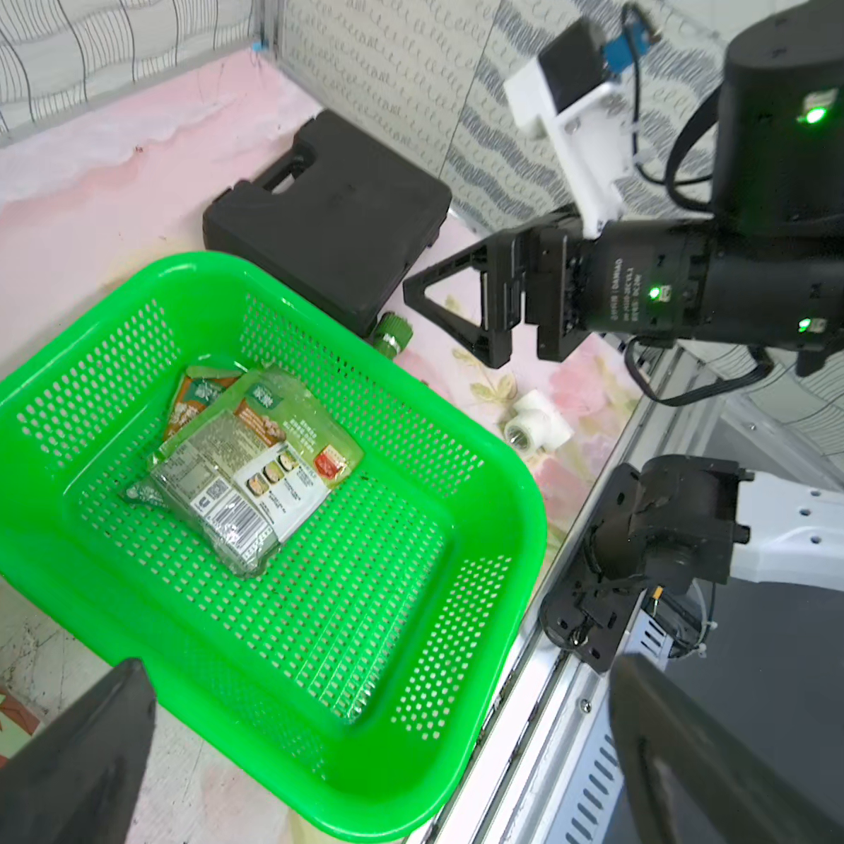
(1) Lateral shift needed to align the end effector with the white pipe fitting?
A) left: 15.7 cm
B) right: 15.7 cm
Solution: B)
(2) Is the fingertip distance to the condiment packets shorter than 40 cm?
A) No
B) Yes
Solution: B)
